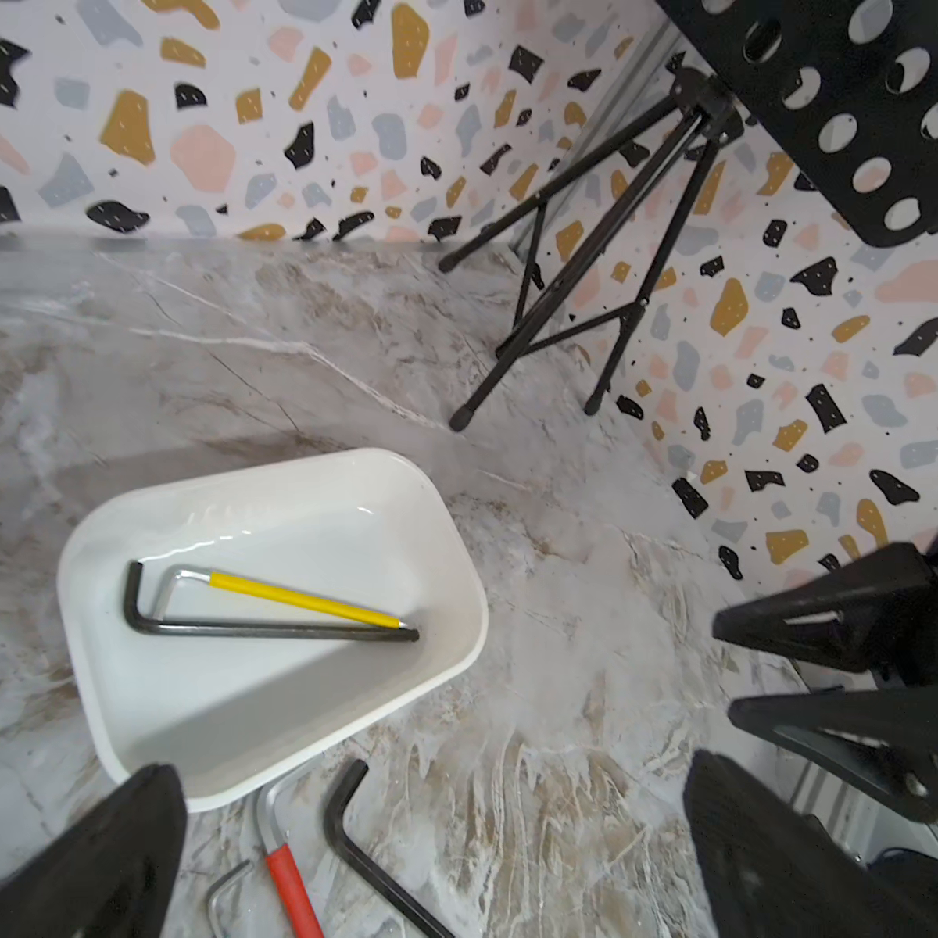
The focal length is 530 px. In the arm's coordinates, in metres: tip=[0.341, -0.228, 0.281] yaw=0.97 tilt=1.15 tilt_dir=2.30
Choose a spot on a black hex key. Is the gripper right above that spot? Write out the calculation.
Black hex key: at (263, 629)
Spot straight below the gripper: (207, 855)
Error right in the image: about 0.005 m
Error up in the image: about 0.116 m
Image right, in the arm's axes = (cos(yaw), sin(yaw)) = (cos(0.97), sin(0.97)) = (0.565, 0.825)
Image up, in the arm's axes = (-sin(yaw), cos(yaw)) = (-0.825, 0.565)
Move = error right * image right + error up * image up = 0.005 * (0.565, 0.825) + 0.116 * (-0.825, 0.565) = (-0.093, 0.070) m
Goal = tip + move = (0.341, -0.228) + (-0.093, 0.070) = (0.248, -0.158) m
Distance to move = sqrt((-0.093)^2 + 0.070^2) = 0.116 m
Lined up (within 0.02 m)? 0.116 >= 0.02, so no
